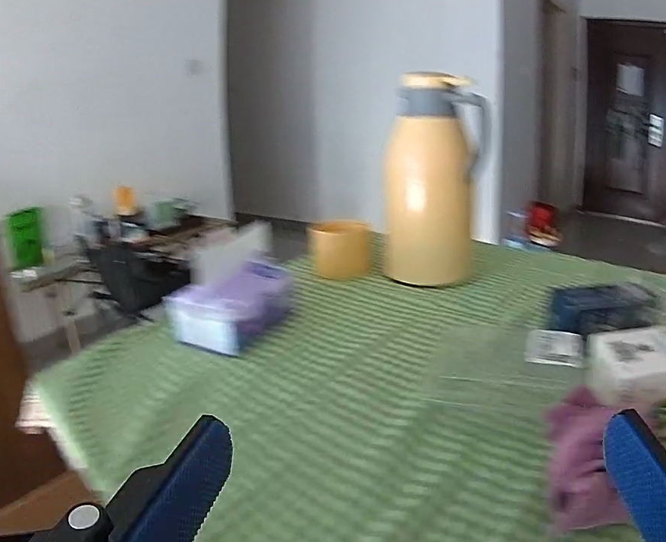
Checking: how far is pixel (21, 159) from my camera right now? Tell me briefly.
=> 193 cm.
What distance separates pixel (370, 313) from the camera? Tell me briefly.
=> I'd say 61 cm.
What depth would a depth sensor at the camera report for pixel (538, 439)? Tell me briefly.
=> It's about 34 cm away.
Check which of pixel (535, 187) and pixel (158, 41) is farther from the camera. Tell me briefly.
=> Pixel (535, 187) sits farther back.
